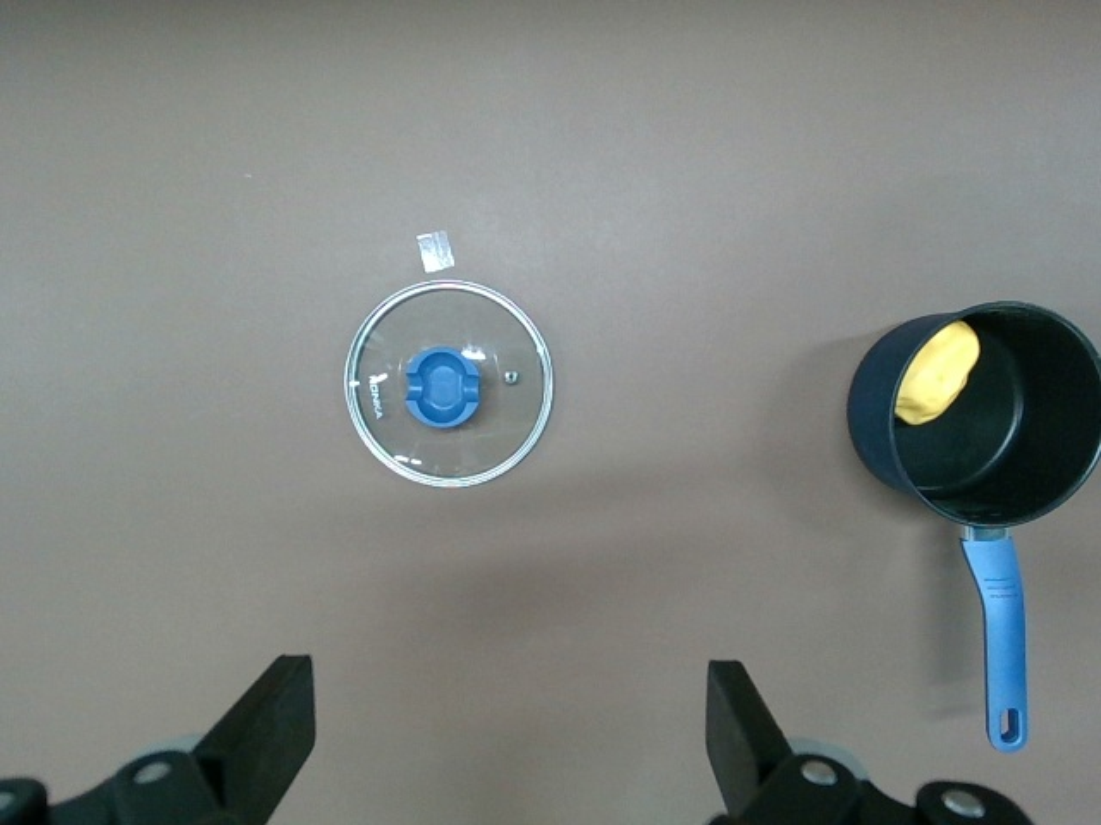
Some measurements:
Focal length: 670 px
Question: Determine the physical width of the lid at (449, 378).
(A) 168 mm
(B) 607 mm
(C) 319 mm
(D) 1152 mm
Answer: (A) 168 mm

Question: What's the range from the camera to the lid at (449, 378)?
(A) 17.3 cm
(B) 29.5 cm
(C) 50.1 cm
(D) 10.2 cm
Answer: (C) 50.1 cm

